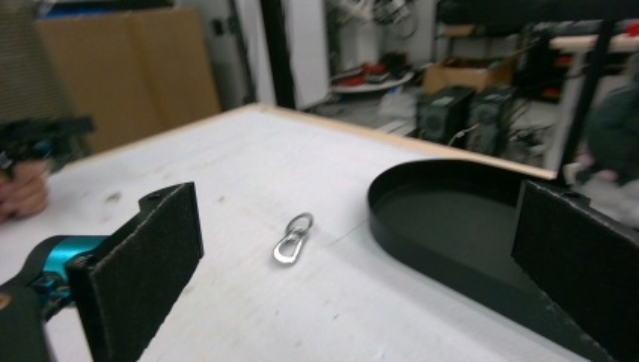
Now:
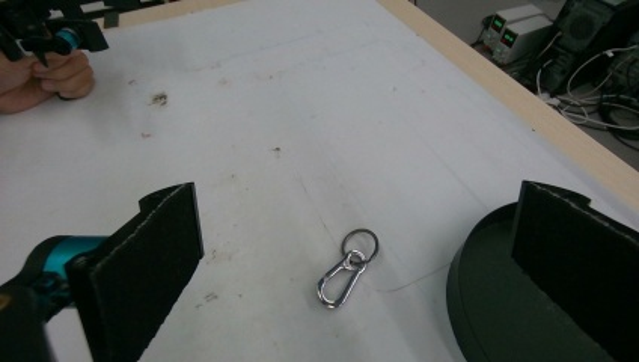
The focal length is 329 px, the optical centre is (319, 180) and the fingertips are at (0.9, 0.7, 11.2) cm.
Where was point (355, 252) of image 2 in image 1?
[297, 228]
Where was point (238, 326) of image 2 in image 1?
[216, 299]
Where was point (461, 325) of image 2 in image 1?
[392, 241]
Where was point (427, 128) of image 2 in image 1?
[328, 162]
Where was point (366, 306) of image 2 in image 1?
[315, 257]
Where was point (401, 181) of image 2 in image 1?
[319, 189]
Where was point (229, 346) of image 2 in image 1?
[212, 312]
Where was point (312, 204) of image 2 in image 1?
[257, 217]
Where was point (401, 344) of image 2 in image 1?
[348, 268]
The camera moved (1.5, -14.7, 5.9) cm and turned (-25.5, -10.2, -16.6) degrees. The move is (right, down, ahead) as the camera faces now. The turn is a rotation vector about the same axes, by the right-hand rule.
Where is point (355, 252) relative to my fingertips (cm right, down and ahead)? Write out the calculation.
In image 1: (297, 228)
Lens distortion: small
Corrected for the turn = (297, 228) rotated by (25.5, 10.2, 16.6) degrees = (365, 80)
Parallax in y = 80 - 252 = -172 px
Pixels from centre = 80 - 180 = -100 px
Depth = (focal length * move down - pixels from centre * move ahead) / parallax = (329 * (-14.7) - (-100) * 5.9) / (-172) = (-4836.3 - (-590)) / (-172) = -4246.3 / (-172) = 24.7 cm
Right of the camera = (x - centre x) * depth / focal length = (355 - 319) * 24.7 / 329 = 2.7 cm
Down from the camera = (y - centre y) * depth / focal length = (252 - 180) * 24.7 / 329 = 5.4 cm
Offset = (right, down, depth) - fingertips = (2.7, 5.4, 24.7) - (0.9, 0.7, 11.2) = (1.8, 4.7, 13.5) cm
Would the fingertips close on that exact spot? no
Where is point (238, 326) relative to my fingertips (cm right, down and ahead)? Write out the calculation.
In image 1: (216, 299)
Lens distortion: small
Corrected for the turn = (216, 299) rotated by (25.5, 10.2, 16.6) degrees = (274, 124)
Parallax in y = 124 - 326 = -202 px
Pixels from centre = 124 - 180 = -56 px
Depth = (focal length * move down - pixels from centre * move ahead) / parallax = (329 * (-14.7) - (-56) * 5.9) / (-202) = (-4836.3 - (-330.4)) / (-202) = -4505.9 / (-202) = 22.3 cm
Right of the camera = (x - centre x) * depth / focal length = (238 - 319) * 22.3 / 329 = -5.5 cm
Down from the camera = (y - centre y) * depth / focal length = (326 - 180) * 22.3 / 329 = 9.9 cm
Offset = (right, down, depth) - fingertips = (-5.5, 9.9, 22.3) - (0.9, 0.7, 11.2) = (-6.4, 9.2, 11.1) cm
Would the fingertips close on that exact spot? no
